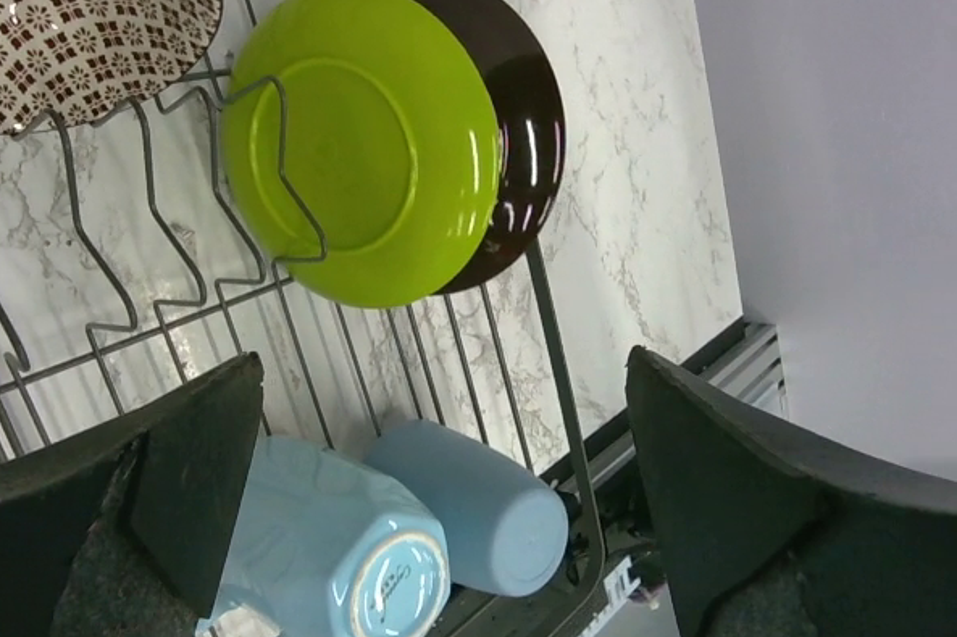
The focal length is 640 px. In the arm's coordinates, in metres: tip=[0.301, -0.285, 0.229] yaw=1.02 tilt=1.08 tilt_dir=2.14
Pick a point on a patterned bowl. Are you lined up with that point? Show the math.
Patterned bowl: pixel (70, 5)
Where the gripper would land if lowered straight down: (175, 338)
Offset right in the image ≈ -0.055 m
Offset up in the image ≈ 0.139 m
Image right, in the arm's axes = (cos(yaw), sin(yaw)) = (cos(1.02), sin(1.02)) = (0.523, 0.852)
Image up, in the arm's axes = (-sin(yaw), cos(yaw)) = (-0.852, 0.523)
Move = offset right × image right + offset up × image up = -0.055 × (0.523, 0.852) + 0.139 × (-0.852, 0.523) = (-0.147, 0.026) m
Target = tip + move = (0.301, -0.285) + (-0.147, 0.026) = (0.154, -0.259) m
Distance to move = √((-0.147)² + 0.026²) = 0.149 m
Lined up (within 0.02 m)? 0.149 ≥ 0.02, so no
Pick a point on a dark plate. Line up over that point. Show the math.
Dark plate: pixel (510, 60)
Where the gripper would land if lowered straight down: (175, 338)
Offset right in the image ≈ 0.098 m
Offset up in the image ≈ 0.122 m
Image right, in the arm's axes = (cos(yaw), sin(yaw)) = (cos(1.02), sin(1.02)) = (0.523, 0.852)
Image up, in the arm's axes = (-sin(yaw), cos(yaw)) = (-0.852, 0.523)
Move = offset right × image right + offset up × image up = 0.098 × (0.523, 0.852) + 0.122 × (-0.852, 0.523) = (-0.053, 0.147) m
Target = tip + move = (0.301, -0.285) + (-0.053, 0.147) = (0.248, -0.138) m
Distance to move = √((-0.053)² + 0.147²) = 0.156 m
Lined up before moving (within 0.02 m)? 0.156 ≥ 0.02, so no
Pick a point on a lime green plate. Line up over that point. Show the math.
Lime green plate: pixel (392, 124)
Where the gripper would land if lowered straight down: (175, 338)
Offset right in the image ≈ 0.054 m
Offset up in the image ≈ 0.092 m
Image right, in the arm's axes = (cos(yaw), sin(yaw)) = (cos(1.02), sin(1.02)) = (0.523, 0.852)
Image up, in the arm's axes = (-sin(yaw), cos(yaw)) = (-0.852, 0.523)
Move = offset right × image right + offset up × image up = 0.054 × (0.523, 0.852) + 0.092 × (-0.852, 0.523) = (-0.050, 0.094) m
Target = tip + move = (0.301, -0.285) + (-0.050, 0.094) = (0.251, -0.191) m
Distance to move = √((-0.050)² + 0.094²) = 0.106 m
Lined up before moving (within 0.02 m)? 0.106 ≥ 0.02, so no
